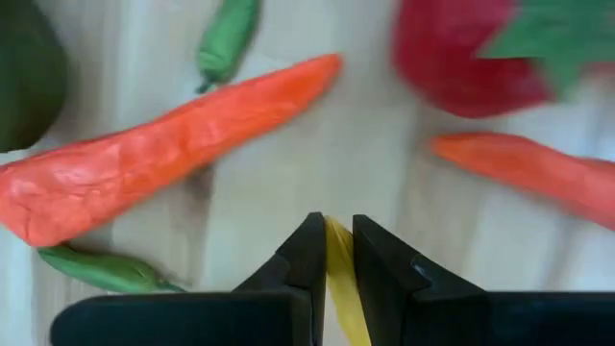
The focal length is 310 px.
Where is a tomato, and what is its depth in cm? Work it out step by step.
Location: (479, 87)
Endpoints: (393, 59), (527, 59)
Span in pixels = 527 - 393 = 134 px
True span: about 4.4 cm
Distance from the camera = focal length * true span / span in pixels = 310 * 4.4 / 134 = 10.2 cm
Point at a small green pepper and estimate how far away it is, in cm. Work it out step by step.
Location: (113, 273)
Endpoints: (107, 289), (114, 255)
Span in pixels = sqrt((114 - 107)^2 + (289 - 255)^2) = 35 px
True span: about 1.5 cm
Distance from the camera = focal length * true span / span in pixels = 310 * 1.5 / 35 = 13.3 cm
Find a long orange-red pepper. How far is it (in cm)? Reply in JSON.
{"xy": [71, 186], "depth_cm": 11.3}
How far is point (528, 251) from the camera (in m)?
0.16
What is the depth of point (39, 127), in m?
0.12
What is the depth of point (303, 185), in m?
0.15
